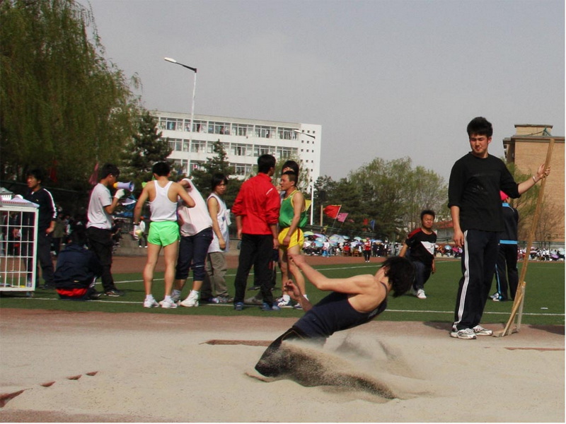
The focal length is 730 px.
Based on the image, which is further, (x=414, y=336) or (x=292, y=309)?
(x=292, y=309)

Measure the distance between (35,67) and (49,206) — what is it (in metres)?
13.2

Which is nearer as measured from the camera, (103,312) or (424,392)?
(424,392)

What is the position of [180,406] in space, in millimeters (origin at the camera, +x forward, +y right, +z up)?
(4266, -606, -1147)

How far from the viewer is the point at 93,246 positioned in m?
10.9

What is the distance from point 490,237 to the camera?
7629mm

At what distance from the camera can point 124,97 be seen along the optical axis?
114 ft

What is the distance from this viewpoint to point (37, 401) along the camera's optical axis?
4.35m

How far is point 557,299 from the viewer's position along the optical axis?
1324cm

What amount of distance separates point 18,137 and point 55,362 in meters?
19.7

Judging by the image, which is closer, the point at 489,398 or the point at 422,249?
the point at 489,398

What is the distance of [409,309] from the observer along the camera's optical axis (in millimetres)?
10430

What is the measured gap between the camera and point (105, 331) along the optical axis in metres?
7.46

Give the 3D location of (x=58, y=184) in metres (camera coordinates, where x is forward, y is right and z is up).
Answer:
(34.22, -10.60, 1.32)

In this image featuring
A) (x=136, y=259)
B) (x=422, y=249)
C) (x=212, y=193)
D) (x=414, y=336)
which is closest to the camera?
(x=414, y=336)

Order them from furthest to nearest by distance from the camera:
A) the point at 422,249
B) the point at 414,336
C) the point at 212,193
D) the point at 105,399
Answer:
the point at 422,249 > the point at 212,193 > the point at 414,336 > the point at 105,399

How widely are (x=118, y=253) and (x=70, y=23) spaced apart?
13.6 m

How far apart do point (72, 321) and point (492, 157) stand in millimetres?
4999

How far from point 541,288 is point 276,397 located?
1351cm

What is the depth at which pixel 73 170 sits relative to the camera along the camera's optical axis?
30.9m

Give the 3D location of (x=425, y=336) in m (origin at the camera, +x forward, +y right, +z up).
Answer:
(7.41, 1.46, -1.28)

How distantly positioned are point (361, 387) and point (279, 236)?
18.8ft

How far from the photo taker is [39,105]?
2369cm
